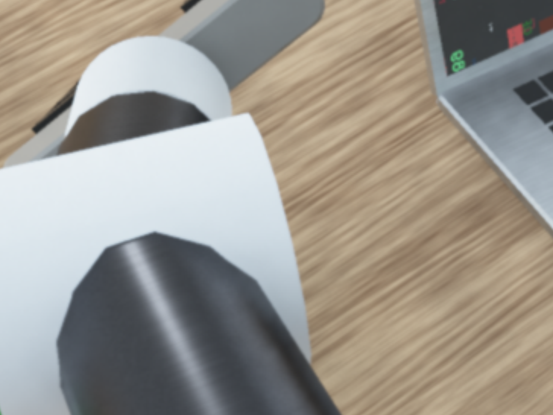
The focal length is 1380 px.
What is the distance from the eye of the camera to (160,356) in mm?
309

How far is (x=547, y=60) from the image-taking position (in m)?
0.896

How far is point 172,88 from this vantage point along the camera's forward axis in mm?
444

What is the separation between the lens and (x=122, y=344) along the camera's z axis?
0.320m
